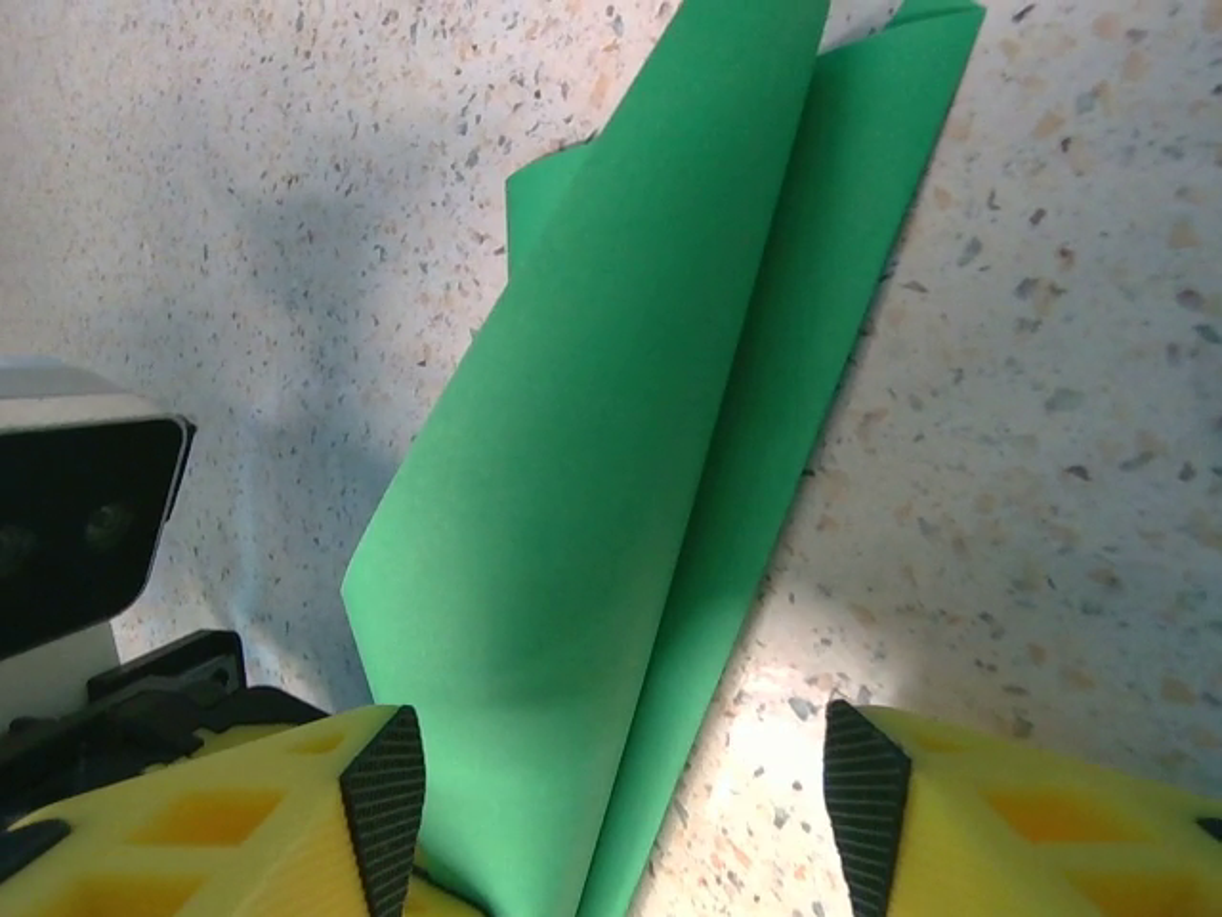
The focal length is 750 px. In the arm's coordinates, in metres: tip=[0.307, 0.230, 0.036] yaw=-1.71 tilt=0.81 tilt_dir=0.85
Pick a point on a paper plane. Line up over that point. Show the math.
Paper plane: pixel (650, 478)
Spot straight below the gripper: (748, 683)
Offset right in the image ≈ -0.002 m
Offset up in the image ≈ 0.032 m
Image right, in the arm's axes = (cos(yaw), sin(yaw)) = (cos(-1.71), sin(-1.71)) = (-0.139, -0.990)
Image up, in the arm's axes = (-sin(yaw), cos(yaw)) = (0.990, -0.139)
Move = offset right · image right + offset up · image up = -0.002 · (-0.139, -0.990) + 0.032 · (0.990, -0.139) = (0.032, -0.002) m
Goal = tip + move = (0.307, 0.230) + (0.032, -0.002) = (0.339, 0.228) m
Distance to move = √(0.032² + (-0.002)²) = 0.032 m
Lined up to begin with (within 0.02 m)? 0.032 ≥ 0.02, so no
